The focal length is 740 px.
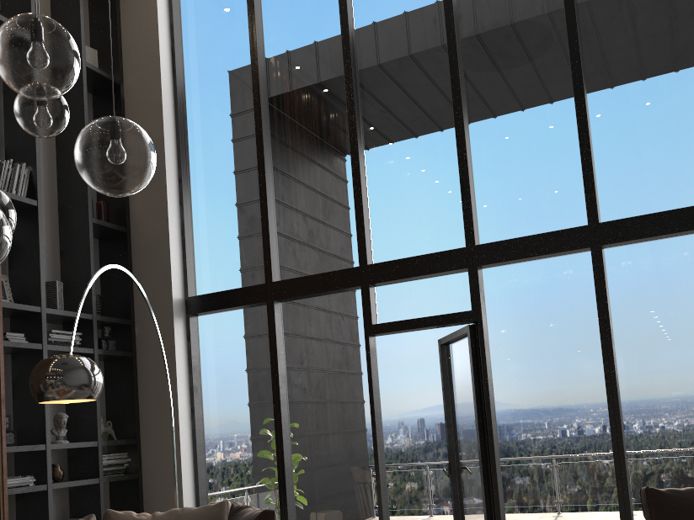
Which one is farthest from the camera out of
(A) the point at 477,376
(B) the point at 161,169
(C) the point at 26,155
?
(B) the point at 161,169

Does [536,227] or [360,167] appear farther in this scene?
[360,167]

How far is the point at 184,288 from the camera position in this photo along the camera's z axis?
644 centimetres

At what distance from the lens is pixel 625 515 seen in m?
4.56

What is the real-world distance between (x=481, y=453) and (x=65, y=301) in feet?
11.8

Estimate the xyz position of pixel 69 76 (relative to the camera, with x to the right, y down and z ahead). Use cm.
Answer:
(-75, -49, 209)

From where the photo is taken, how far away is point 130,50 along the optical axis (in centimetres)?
694

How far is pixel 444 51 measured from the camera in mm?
5848

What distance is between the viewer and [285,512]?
18.5 ft

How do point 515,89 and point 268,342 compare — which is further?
point 268,342

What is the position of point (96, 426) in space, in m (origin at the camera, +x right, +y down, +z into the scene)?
(-2.00, 1.32, 5.79)

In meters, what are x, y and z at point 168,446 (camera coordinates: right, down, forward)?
(-1.50, 1.56, 6.04)

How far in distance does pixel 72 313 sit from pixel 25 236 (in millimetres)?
663

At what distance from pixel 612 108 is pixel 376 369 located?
98.1 inches

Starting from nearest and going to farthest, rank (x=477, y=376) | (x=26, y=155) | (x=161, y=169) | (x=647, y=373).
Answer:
(x=647, y=373) → (x=477, y=376) → (x=26, y=155) → (x=161, y=169)

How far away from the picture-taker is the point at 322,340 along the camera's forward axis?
19.3 ft

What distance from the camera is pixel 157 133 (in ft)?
21.8

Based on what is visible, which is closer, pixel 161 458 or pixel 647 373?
pixel 647 373

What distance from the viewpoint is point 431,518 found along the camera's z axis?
958cm

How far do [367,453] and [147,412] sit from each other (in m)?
1.98

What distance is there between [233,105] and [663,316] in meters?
3.97

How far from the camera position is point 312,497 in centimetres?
567

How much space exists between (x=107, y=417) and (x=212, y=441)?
966 millimetres
